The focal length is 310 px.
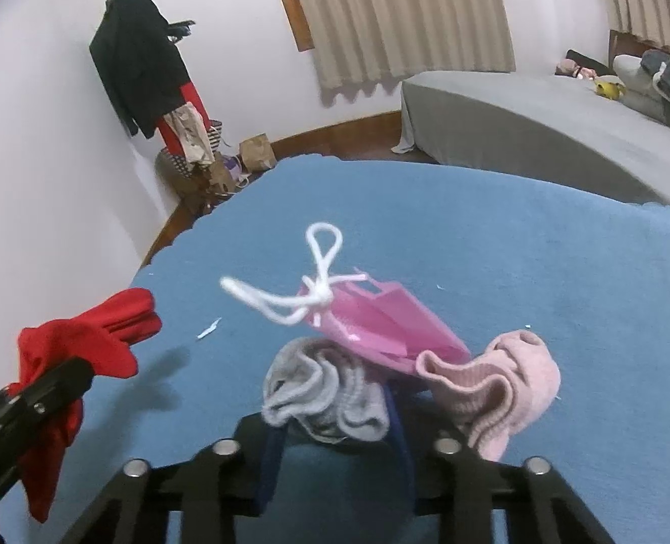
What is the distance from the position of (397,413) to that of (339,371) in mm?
23

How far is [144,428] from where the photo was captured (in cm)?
15.5

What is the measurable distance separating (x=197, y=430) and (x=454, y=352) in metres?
0.144

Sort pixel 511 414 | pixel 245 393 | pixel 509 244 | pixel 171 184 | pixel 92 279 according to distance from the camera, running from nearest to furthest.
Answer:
pixel 511 414 < pixel 245 393 < pixel 509 244 < pixel 92 279 < pixel 171 184

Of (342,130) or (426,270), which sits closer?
(426,270)

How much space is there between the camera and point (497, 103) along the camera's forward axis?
84.2 cm

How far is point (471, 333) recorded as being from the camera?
0.155 m

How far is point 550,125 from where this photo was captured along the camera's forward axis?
616mm

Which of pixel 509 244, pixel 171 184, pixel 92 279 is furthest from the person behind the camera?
pixel 171 184

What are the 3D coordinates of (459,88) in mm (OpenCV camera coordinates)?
(521, -804, 1086)

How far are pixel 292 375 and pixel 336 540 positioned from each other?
0.076 metres

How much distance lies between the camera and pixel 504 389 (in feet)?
0.274

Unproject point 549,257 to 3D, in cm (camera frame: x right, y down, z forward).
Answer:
(15.0, -1.4, 18.1)

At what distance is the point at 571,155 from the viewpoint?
562 millimetres

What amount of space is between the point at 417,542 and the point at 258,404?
0.109 metres

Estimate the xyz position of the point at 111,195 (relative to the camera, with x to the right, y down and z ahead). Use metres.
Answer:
(-0.960, -0.362, 1.061)

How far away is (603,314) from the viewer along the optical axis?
5.30 inches

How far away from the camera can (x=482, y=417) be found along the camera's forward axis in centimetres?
8.8

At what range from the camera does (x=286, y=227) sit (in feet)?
0.978

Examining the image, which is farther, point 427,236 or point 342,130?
point 342,130

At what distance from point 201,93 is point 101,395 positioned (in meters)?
2.292

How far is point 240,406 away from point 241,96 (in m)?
2.308

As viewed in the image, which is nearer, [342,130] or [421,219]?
[421,219]
